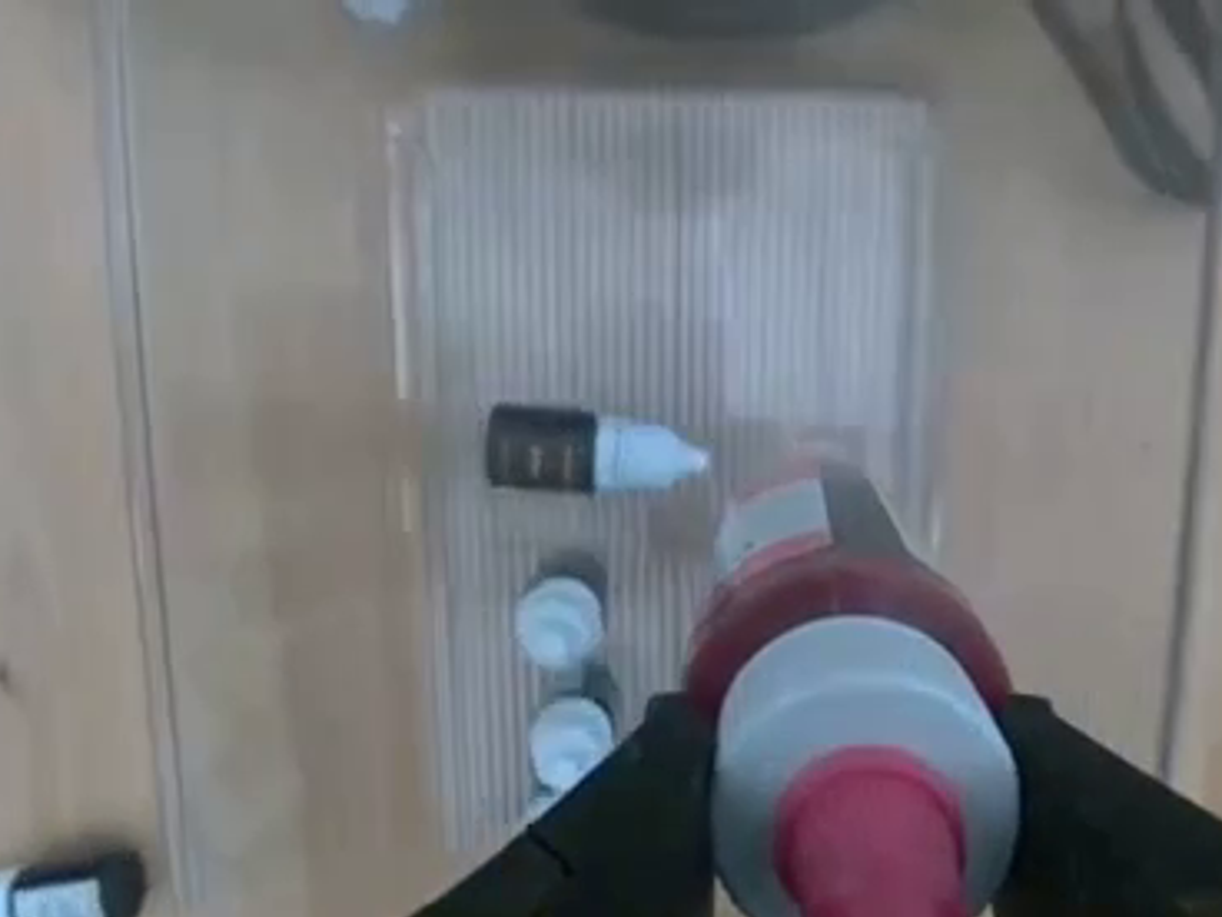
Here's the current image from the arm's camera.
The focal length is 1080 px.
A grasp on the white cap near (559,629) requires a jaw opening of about 2 cm.
